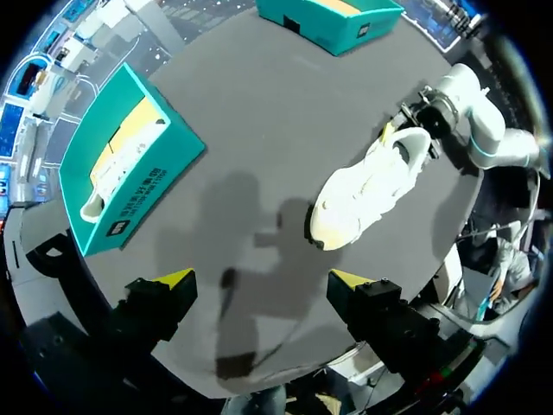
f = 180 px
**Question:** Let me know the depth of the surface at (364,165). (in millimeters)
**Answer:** 278 millimeters or so.

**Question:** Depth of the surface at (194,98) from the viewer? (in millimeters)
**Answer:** Roughly 351 millimeters from the viewpoint.

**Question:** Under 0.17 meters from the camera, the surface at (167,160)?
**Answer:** nope

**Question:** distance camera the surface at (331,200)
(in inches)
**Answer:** Its depth is about 11.2 inches.

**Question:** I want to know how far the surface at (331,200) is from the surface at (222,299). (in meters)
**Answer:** 0.306 meters or so.

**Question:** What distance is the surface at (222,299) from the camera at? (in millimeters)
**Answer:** Depth: 359 millimeters.

